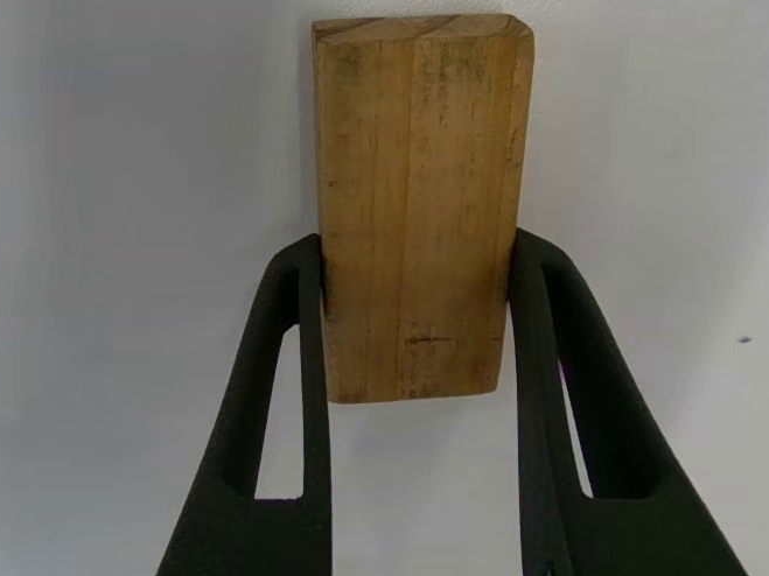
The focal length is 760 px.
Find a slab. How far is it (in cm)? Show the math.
Position in the image: (417, 206)
Edges: (318, 211), (517, 206)
Span in pixels = √((517 - 318)² + (211 - 206)²) = 199 px
Physical span ≈ 3.8 cm
Depth = focal length × physical span / span in pixels = 760 × 3.8 / 199 = 14.5 cm
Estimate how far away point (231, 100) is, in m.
0.143
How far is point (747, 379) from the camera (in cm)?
17.9
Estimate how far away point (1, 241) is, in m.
0.157
